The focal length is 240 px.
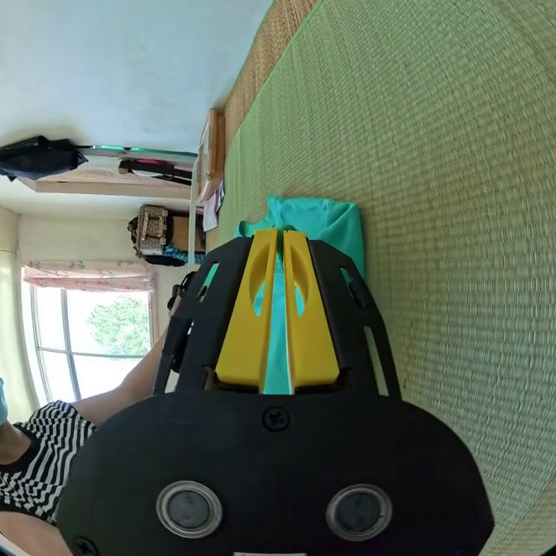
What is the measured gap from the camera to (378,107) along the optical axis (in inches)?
8.97

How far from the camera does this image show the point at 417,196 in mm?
205

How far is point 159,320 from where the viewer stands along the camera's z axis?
3.42 meters

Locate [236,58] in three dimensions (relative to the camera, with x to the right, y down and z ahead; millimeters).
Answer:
(-180, -907, 699)

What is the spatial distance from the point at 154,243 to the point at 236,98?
7.364 ft

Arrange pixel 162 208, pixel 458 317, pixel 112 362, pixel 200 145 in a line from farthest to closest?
pixel 112 362 → pixel 162 208 → pixel 200 145 → pixel 458 317

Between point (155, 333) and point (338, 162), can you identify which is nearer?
point (338, 162)

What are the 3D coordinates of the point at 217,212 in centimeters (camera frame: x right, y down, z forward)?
(-30.8, -32.4, 112.5)

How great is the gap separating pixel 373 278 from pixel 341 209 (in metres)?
0.10

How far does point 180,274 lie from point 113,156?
7.368 feet

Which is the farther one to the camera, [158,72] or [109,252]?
[109,252]

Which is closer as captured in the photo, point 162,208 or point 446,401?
point 446,401

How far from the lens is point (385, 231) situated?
0.821ft

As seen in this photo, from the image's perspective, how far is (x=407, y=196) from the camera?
216mm

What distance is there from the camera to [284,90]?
44.2cm

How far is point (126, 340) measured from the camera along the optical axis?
3.40 metres

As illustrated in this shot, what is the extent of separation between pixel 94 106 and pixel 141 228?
1854 millimetres

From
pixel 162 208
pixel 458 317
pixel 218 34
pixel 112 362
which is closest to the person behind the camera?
pixel 458 317

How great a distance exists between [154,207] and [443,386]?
9.991ft

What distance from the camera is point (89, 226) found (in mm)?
2827

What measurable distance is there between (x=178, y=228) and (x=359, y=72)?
9.726ft

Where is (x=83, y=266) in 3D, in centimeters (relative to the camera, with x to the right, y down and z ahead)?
(-287.3, -5.3, 280.6)

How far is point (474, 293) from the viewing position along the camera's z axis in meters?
0.16
